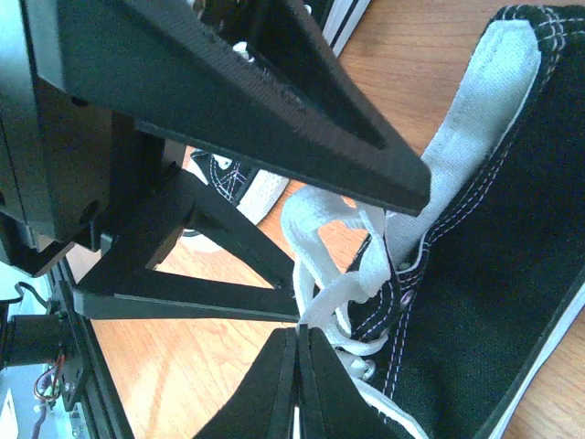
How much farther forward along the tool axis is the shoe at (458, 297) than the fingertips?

The shoe at (458, 297) is 32 mm ahead.

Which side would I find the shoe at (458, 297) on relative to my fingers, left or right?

That's right.

